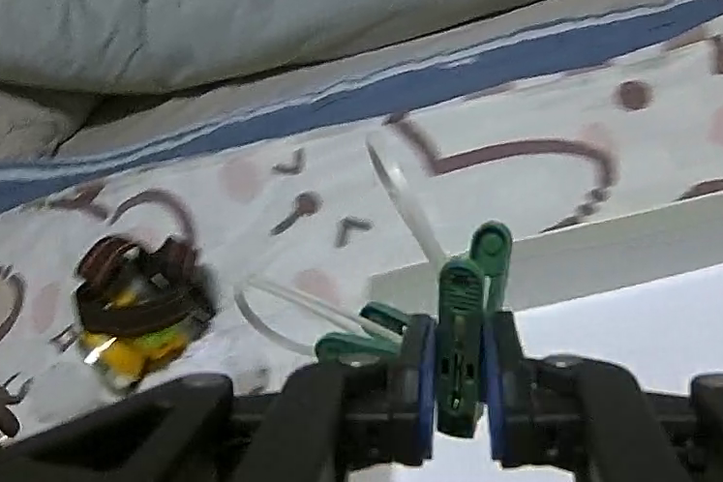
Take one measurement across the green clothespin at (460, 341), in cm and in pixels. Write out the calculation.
Real size: about 3.3 cm
Endpoints: (456, 436), (464, 258)
Size in the image = sqrt((464 - 456)^2 + (436 - 258)^2) = 178 px
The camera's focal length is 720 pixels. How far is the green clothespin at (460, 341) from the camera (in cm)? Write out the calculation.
Distance = focal length * real size / size in the image = 720 * 3.3 / 178 = 13.3 cm
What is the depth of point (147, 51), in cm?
69.7
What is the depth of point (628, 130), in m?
0.50
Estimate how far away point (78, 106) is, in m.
0.76
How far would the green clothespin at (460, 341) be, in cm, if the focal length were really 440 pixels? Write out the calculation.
Distance = focal length * real size / size in the image = 440 * 3.3 / 178 = 8.2 cm
